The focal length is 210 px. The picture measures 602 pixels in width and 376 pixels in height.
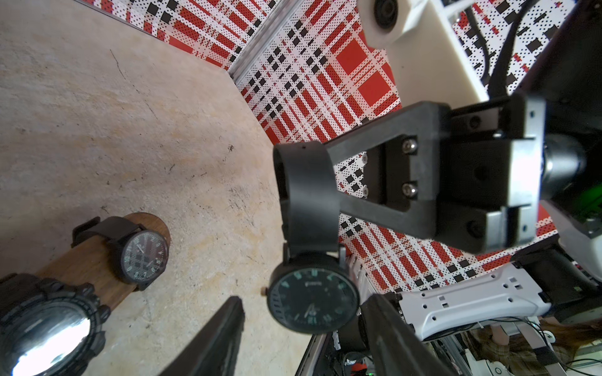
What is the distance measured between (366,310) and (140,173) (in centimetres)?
34.1

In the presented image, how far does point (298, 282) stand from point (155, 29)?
70.7cm

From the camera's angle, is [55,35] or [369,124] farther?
[55,35]

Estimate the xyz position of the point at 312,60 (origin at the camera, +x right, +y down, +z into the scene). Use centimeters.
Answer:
(2.8, -38.3, 69.0)

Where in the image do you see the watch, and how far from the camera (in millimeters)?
(309, 234), 79 millimeters

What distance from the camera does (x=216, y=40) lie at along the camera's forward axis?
648mm

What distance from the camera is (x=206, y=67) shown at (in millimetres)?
618

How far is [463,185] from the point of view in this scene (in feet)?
0.337

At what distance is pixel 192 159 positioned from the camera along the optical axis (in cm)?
39.1

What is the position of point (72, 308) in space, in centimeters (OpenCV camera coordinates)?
(-13.4, 6.6, 12.2)

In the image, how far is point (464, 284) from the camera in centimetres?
35.3

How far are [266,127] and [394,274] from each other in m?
0.653

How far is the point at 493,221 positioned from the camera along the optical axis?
90mm

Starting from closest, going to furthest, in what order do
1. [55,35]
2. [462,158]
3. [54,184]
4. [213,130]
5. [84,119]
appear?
1. [462,158]
2. [54,184]
3. [84,119]
4. [55,35]
5. [213,130]

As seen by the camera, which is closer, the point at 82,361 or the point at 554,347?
the point at 82,361

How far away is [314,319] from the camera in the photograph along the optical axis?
9.2 cm

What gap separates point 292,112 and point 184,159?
451 millimetres

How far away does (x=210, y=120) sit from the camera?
0.495 meters
